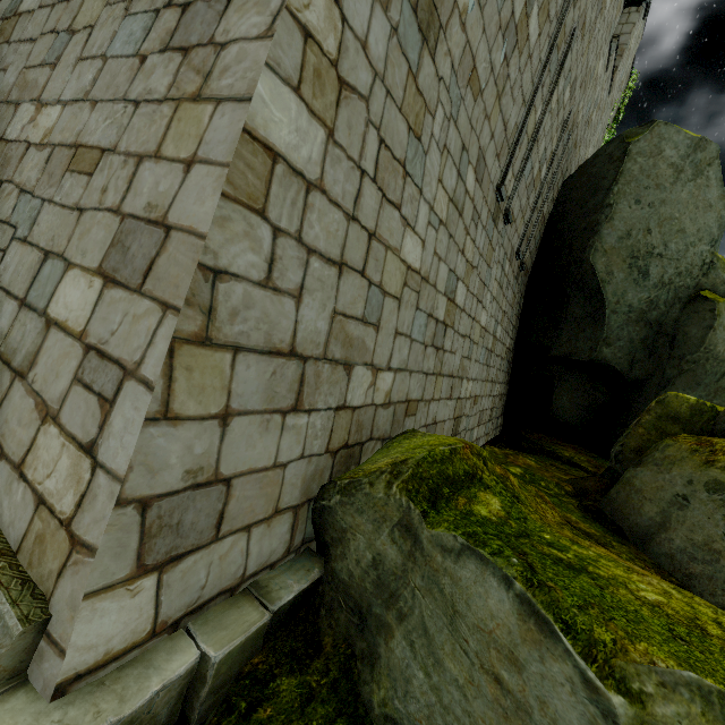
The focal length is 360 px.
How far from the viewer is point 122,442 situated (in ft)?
5.18

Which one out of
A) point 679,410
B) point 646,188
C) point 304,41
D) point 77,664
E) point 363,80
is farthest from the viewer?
point 646,188

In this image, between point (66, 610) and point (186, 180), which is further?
point (186, 180)

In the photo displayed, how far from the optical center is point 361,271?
287cm

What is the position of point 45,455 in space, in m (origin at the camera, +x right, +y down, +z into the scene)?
(-1.56, 0.46, 1.79)

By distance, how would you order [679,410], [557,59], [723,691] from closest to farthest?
[723,691] → [679,410] → [557,59]

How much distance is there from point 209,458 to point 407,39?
134 inches

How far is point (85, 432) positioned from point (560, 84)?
9.62 meters

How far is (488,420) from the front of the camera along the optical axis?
32.3 feet

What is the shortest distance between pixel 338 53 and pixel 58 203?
6.65 feet

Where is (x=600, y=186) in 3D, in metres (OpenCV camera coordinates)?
(6.13, -4.53, 9.32)

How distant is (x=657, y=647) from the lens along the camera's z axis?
1245mm

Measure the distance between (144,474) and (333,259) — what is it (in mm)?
1684

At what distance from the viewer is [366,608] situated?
2217mm

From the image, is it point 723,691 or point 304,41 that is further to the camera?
point 304,41

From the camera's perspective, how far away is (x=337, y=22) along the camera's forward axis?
213 cm

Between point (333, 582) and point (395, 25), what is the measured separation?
4.02 m

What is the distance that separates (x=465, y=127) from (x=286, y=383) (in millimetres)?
3976

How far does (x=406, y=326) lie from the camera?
12.5ft

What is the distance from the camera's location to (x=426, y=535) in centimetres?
201

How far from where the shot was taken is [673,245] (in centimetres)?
898

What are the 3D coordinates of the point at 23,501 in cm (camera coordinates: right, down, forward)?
(-167, 68, 178)

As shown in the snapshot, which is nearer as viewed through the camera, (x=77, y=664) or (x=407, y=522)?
(x=77, y=664)
